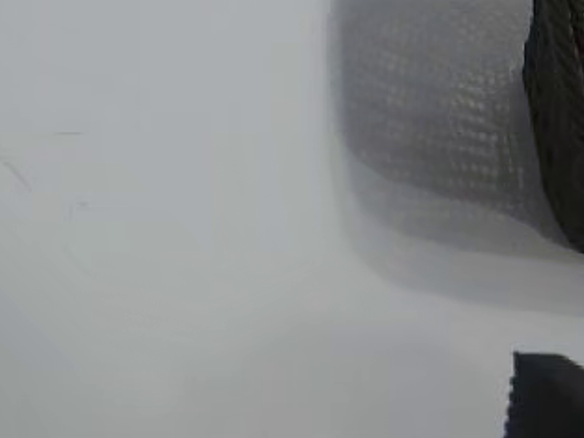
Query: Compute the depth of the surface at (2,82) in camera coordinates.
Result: 46.7cm
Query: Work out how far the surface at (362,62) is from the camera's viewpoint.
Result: 51.5cm
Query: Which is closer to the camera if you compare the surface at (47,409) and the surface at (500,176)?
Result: the surface at (47,409)
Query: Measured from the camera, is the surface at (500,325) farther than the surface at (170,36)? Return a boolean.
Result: false
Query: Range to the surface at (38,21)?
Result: 49.7cm
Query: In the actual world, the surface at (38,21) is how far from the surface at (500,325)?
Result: 27.8cm
